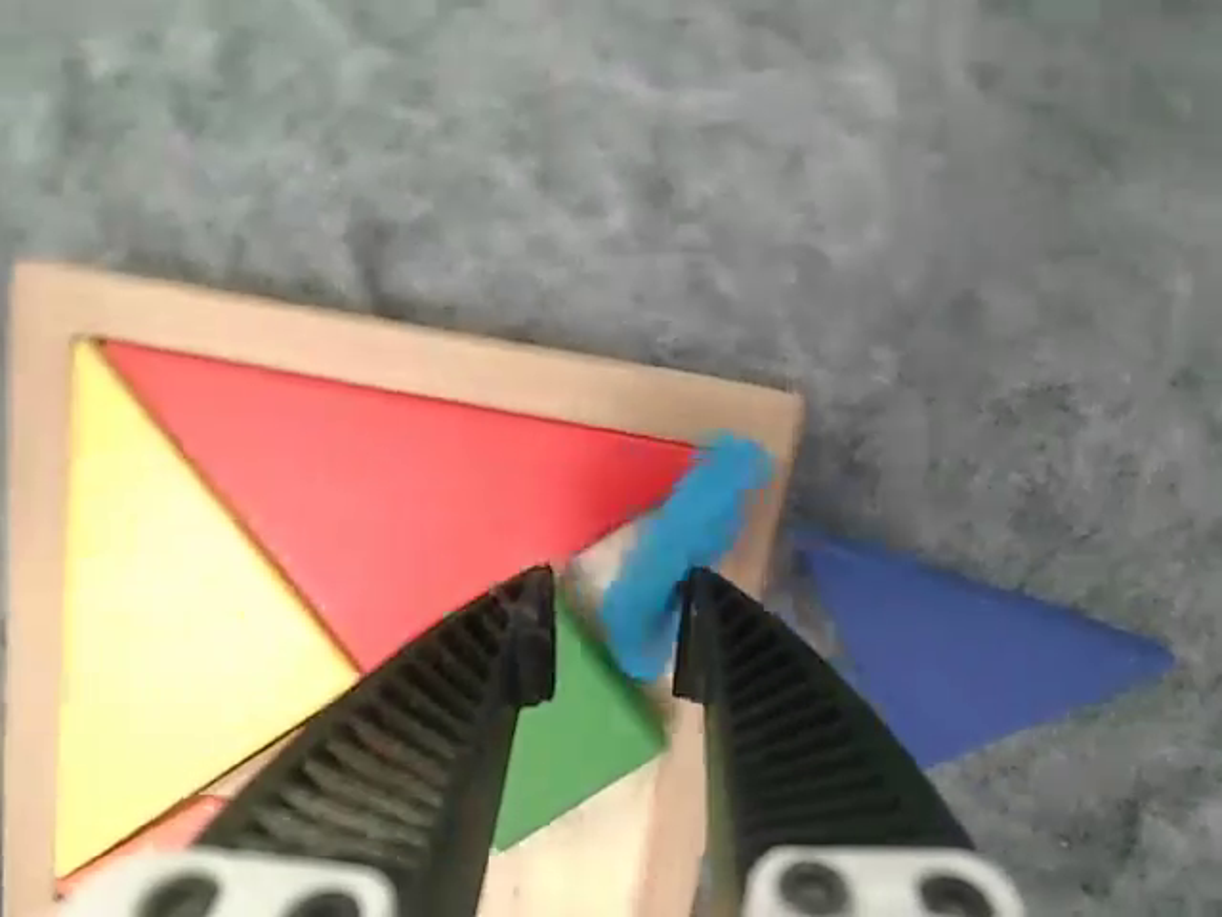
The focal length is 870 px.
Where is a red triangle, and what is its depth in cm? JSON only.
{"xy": [396, 505], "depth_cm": 13.9}
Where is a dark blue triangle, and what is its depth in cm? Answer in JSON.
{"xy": [965, 663], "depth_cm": 14.6}
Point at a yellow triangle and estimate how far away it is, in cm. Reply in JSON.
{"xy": [197, 658], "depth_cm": 14.3}
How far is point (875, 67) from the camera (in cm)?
13.1
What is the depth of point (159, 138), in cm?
13.7
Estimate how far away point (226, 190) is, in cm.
13.8
